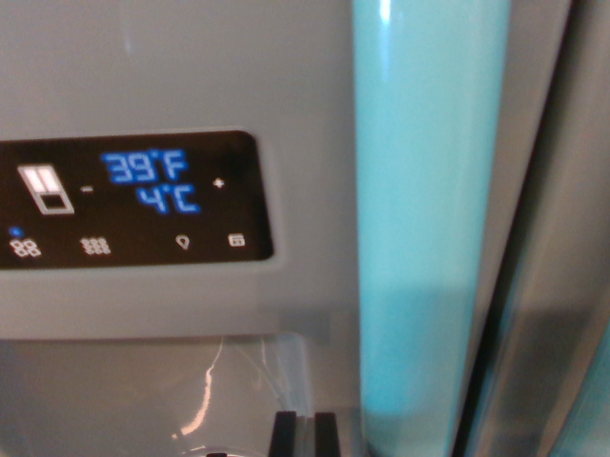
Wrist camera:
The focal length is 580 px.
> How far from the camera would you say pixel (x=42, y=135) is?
12.1 centimeters.
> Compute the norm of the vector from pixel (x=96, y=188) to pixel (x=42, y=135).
1.5 centimeters.
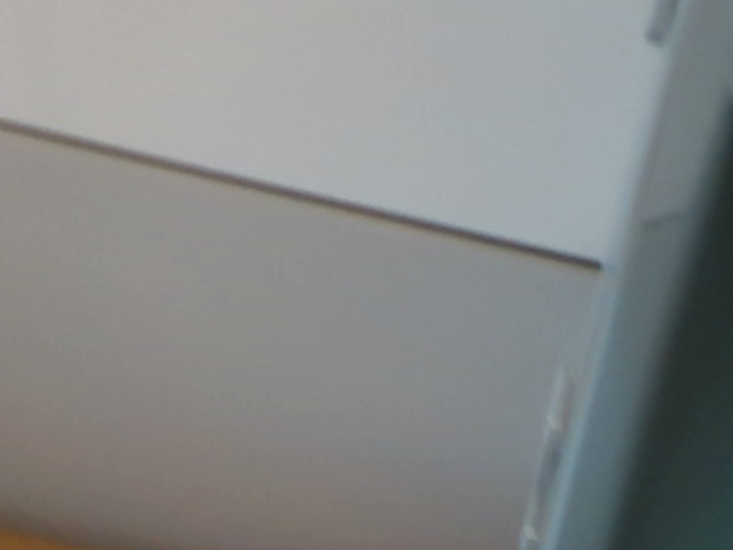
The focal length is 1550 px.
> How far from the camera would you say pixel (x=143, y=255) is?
55.6 centimeters.
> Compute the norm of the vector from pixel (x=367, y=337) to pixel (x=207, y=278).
6.1 centimeters.
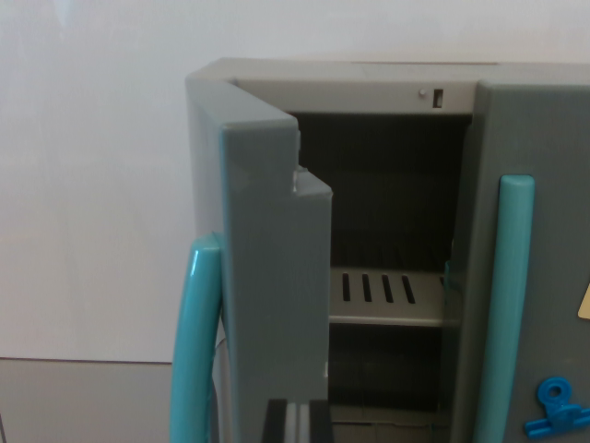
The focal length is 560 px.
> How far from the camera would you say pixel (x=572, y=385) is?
39.0 centimeters.
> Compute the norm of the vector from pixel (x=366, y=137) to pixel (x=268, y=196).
34.5 centimeters.
